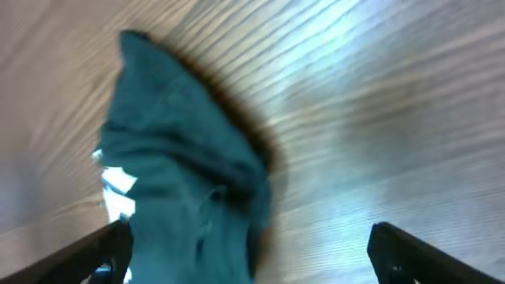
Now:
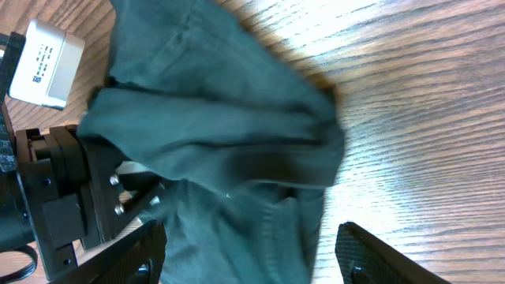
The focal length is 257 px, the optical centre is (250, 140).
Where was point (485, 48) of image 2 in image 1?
[377, 141]
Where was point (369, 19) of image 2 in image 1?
[301, 124]
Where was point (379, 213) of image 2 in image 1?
[338, 258]
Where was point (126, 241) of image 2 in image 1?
on the gripper
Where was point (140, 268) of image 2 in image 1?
on the gripper
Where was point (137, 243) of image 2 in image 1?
on the gripper
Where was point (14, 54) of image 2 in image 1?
moved
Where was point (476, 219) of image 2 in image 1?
hidden
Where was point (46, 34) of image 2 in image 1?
moved
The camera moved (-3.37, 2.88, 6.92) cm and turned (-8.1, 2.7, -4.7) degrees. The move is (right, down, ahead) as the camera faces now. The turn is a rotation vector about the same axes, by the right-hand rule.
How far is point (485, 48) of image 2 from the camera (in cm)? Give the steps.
Match in image 1: (377, 141)
Lens distortion: small
Without the rotation = (377, 141) rotated by (8.1, -2.7, 4.7) degrees = (364, 115)
Shift in x = 364 - 485 = -121 px
Pixels from centre = 364 - 250 = 114 px
Depth = (focal length * move right - pixels from centre * move ahead) / shift = (257 * (-3.37) - 114 * 6.92) / (-121) = (-866.09 - 788.88) / (-121) = -1654.97 / (-121) = 13.7 cm
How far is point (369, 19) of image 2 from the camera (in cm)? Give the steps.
Match in image 1: (301, 124)
Lens distortion: small
Without the rotation = (301, 124) rotated by (8.1, -2.7, 4.7) degrees = (292, 91)
Shift in x = 292 - 369 = -77 px
Pixels from centre = 292 - 250 = 42 px
Depth = (focal length * move right - pixels from centre * move ahead) / shift = (257 * (-3.37) - 42 * 6.92) / (-77) = (-866.09 - 290.64) / (-77) = -1156.73 / (-77) = 15.0 cm
